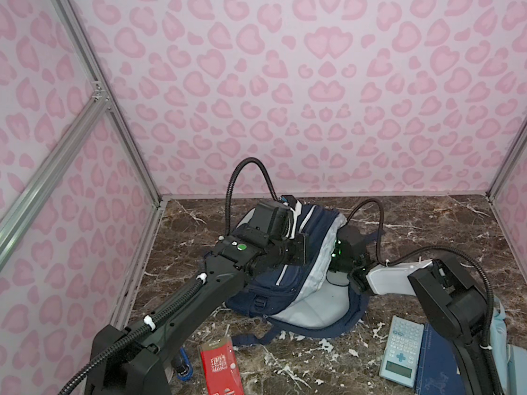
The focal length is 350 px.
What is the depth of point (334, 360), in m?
0.873
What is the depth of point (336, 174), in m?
1.206
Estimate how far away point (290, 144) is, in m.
1.114
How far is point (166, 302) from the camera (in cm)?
49.1
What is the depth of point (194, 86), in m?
0.965
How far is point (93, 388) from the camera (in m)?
0.454
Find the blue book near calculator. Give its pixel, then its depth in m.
(439, 378), 0.834 m
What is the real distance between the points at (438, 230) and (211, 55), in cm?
83.7
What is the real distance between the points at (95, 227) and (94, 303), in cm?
20.4
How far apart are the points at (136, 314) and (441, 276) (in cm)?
78.4
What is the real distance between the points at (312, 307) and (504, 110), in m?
0.791
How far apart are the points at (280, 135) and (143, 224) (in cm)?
56.1
